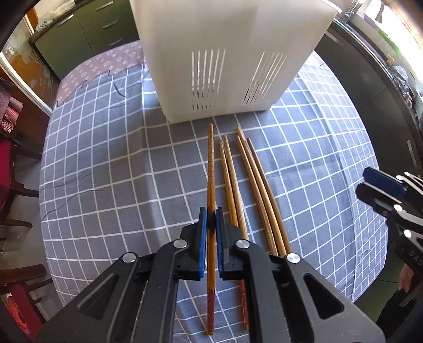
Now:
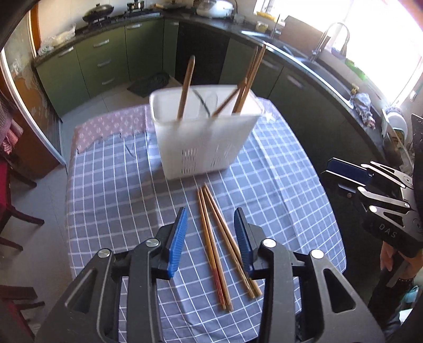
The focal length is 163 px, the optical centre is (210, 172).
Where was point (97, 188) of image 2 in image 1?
[70, 146]
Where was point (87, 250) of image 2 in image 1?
[58, 235]
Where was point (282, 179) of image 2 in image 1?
[339, 139]
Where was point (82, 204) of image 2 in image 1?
[53, 170]
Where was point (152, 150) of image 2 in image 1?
[149, 84]
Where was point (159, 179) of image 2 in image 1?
[158, 124]
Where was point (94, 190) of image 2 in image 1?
[67, 149]
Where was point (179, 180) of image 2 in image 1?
[188, 123]
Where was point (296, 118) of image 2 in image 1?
hidden
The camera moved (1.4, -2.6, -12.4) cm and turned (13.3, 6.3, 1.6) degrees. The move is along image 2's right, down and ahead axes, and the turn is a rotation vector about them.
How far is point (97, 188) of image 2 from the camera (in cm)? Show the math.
Same point in image 1: (70, 146)
Lens distortion: too large to triangulate
Depth ~ 26.6 cm
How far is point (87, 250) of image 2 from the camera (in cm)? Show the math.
Same point in image 1: (58, 235)
Lens distortion: too large to triangulate
Depth ~ 20.8 cm
